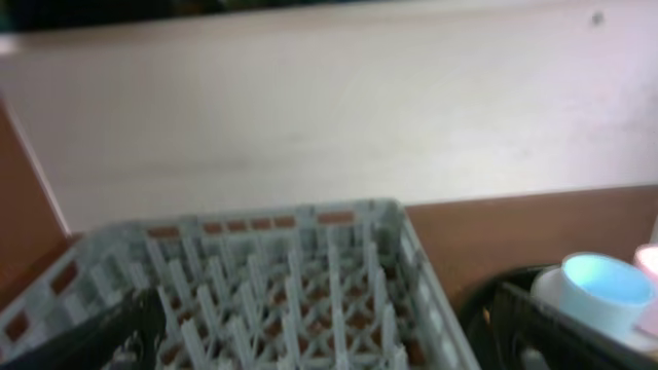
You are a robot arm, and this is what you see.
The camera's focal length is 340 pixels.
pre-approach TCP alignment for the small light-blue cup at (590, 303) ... right 28cm and down 20cm
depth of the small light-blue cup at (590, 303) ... 35cm
